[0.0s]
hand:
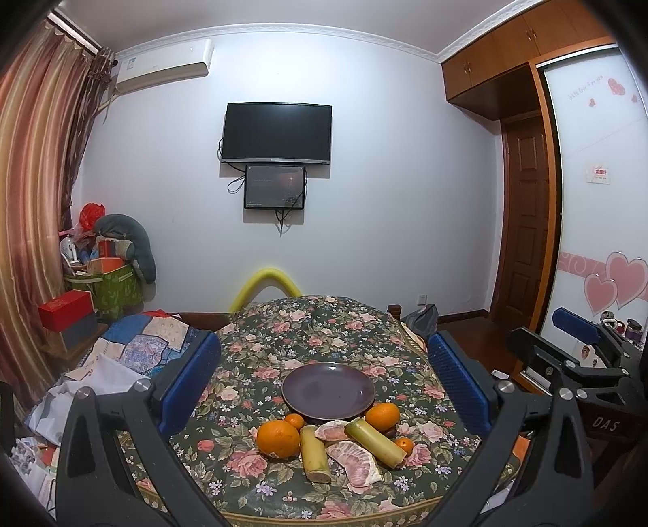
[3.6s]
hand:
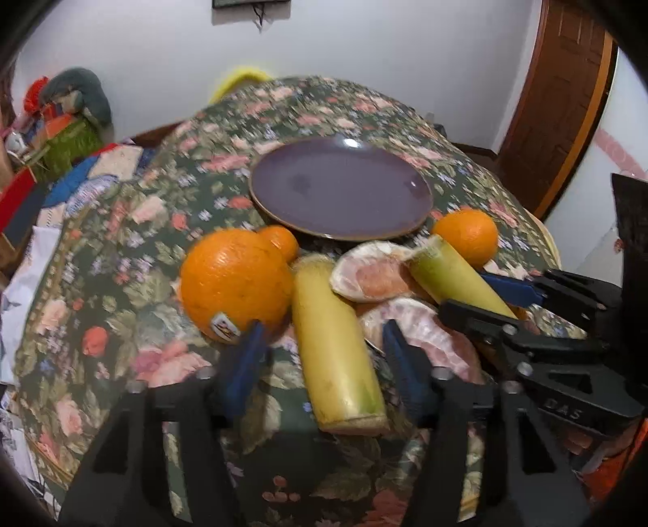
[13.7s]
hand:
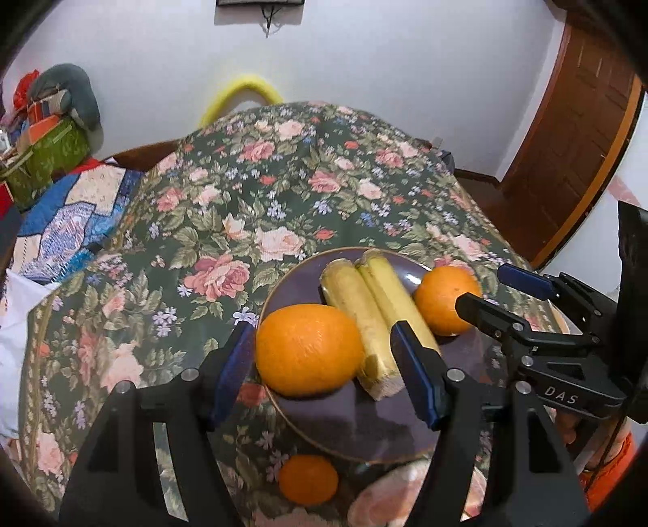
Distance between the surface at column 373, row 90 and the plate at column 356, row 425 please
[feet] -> 4.8 feet
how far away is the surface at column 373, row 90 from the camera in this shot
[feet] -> 3.7 feet
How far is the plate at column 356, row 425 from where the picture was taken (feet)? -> 0.5 feet
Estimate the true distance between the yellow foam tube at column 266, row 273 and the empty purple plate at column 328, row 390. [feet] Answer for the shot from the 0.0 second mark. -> 4.1 feet
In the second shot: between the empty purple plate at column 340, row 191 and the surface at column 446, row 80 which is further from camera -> The surface at column 446, row 80
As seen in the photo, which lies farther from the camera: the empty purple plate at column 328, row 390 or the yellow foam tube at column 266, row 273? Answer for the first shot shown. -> The yellow foam tube
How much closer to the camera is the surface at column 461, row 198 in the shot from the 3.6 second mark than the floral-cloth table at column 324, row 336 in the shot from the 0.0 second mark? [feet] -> 1.5 feet
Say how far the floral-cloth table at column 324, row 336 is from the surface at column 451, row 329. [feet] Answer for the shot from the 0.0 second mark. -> 5.7 feet
